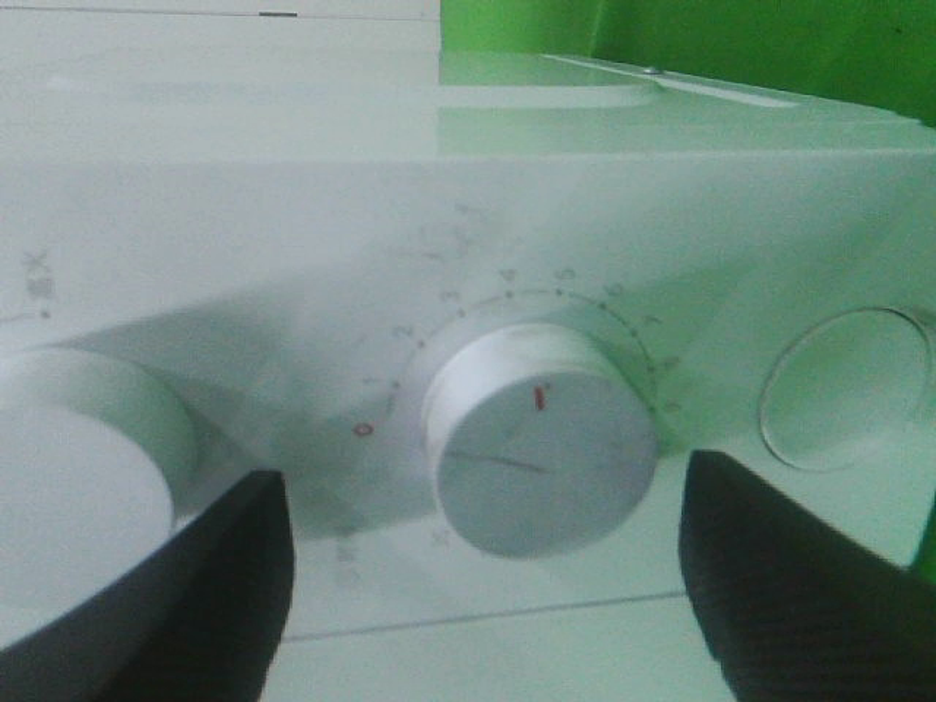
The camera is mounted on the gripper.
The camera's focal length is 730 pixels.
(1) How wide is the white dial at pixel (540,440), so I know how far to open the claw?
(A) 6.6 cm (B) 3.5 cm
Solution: (B)
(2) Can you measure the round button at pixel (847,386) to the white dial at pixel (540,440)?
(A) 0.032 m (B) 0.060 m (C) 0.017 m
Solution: (B)
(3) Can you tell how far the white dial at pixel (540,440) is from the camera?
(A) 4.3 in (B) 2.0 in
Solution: (A)
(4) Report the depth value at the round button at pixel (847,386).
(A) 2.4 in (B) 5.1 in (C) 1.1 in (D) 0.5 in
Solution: (B)
